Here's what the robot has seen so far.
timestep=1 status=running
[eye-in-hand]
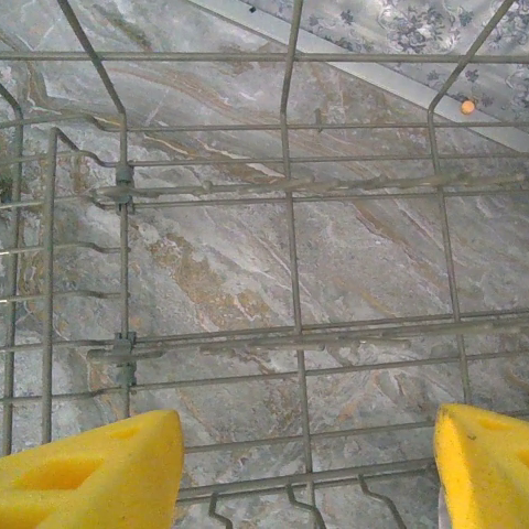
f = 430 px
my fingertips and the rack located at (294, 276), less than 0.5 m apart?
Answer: Yes
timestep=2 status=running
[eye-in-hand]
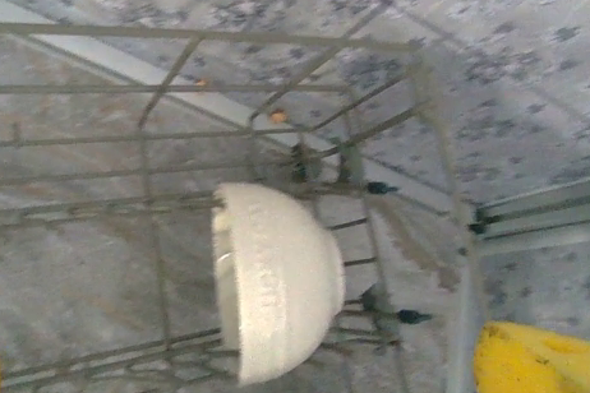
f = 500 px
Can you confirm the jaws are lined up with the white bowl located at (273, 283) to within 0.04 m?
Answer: No
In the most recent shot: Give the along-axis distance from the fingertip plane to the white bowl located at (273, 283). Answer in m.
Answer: 0.122 m along the approach axis.
